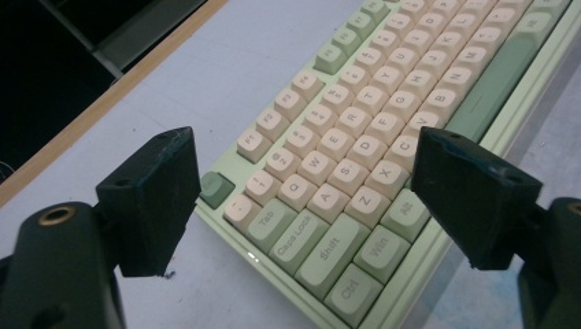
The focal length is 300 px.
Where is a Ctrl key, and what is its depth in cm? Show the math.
Position in the image: (351, 296)
Opposite edges: (337, 284), (369, 307)
Size in pixels = sqrt((369 - 337)**2 + (307 - 284)**2) = 39 px
Real size ~ 1.6 cm
Depth = focal length * real size / size in pixels = 300 * 1.6 / 39 = 12.3 cm
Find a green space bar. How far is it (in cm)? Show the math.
Position in the image: (477, 113)
Opposite edges: (480, 77), (507, 95)
Size in pixels = sqrt((507 - 480)**2 + (95 - 77)**2) = 32 px
Real size ~ 1.7 cm
Depth = focal length * real size / size in pixels = 300 * 1.7 / 32 = 15.9 cm
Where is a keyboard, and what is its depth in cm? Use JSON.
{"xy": [444, 65], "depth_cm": 18.3}
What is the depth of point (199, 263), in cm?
19.9
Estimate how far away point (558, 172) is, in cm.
15.5
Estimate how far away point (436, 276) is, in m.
0.148
